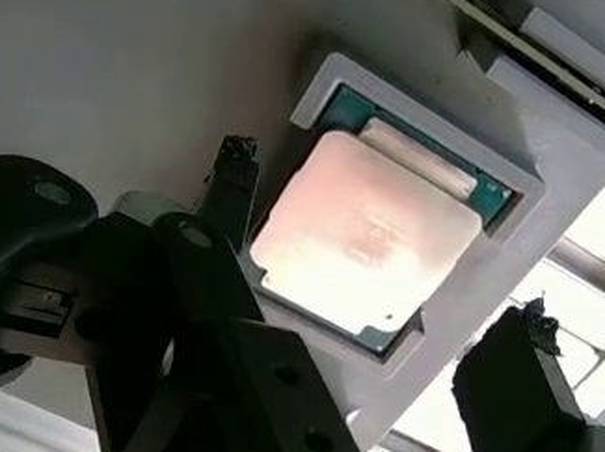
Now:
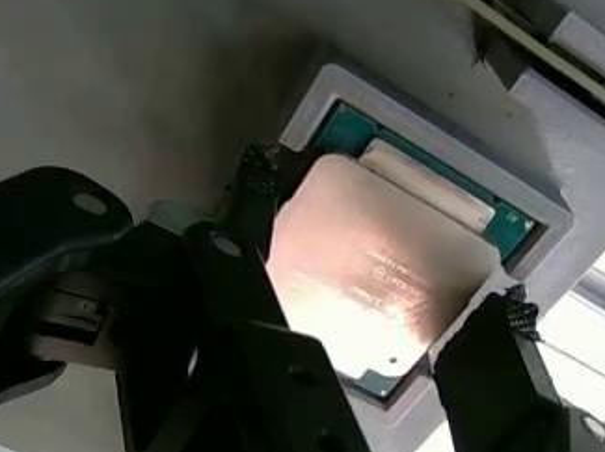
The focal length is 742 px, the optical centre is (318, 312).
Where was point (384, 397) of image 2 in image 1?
[381, 351]
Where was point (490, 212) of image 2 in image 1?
[473, 183]
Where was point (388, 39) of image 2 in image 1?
[383, 33]
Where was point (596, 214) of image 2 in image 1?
[565, 184]
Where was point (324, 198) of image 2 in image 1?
[328, 170]
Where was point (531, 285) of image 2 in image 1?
[511, 252]
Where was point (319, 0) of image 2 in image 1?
out of view
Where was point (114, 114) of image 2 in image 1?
[145, 98]
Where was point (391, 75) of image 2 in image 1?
[387, 64]
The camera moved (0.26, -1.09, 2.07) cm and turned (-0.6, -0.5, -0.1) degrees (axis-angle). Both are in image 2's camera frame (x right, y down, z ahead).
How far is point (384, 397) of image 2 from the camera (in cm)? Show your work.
Match in image 1: (381, 351)
Lens distortion: small
Corrected for the turn = (381, 351) rotated by (0.6, 0.5, 0.1) degrees = (387, 343)
Shift in y = 343 − 397 = -54 px
Pixels from centre = 343 − 312 = 31 px
Depth = (focal length × move down − pixels from centre × move ahead) / shift = (742 × (-1.09) − 31 × 2.07) / (-54) = (-808.78 − 64.17) / (-54) = -872.95 / (-54) = 16.2 cm
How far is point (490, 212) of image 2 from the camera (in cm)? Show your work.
Match in image 1: (473, 183)
Lens distortion: small
Corrected for the turn = (473, 183) rotated by (0.6, 0.5, 0.1) degrees = (480, 175)
Shift in y = 175 − 212 = -37 px
Pixels from centre = 175 − 312 = -137 px
Depth = (focal length × move down − pixels from centre × move ahead) / shift = (742 × (-1.09) − (-137) × 2.07) / (-37) = (-808.78 − (-283.59)) / (-37) = -525.19 / (-37) = 14.2 cm
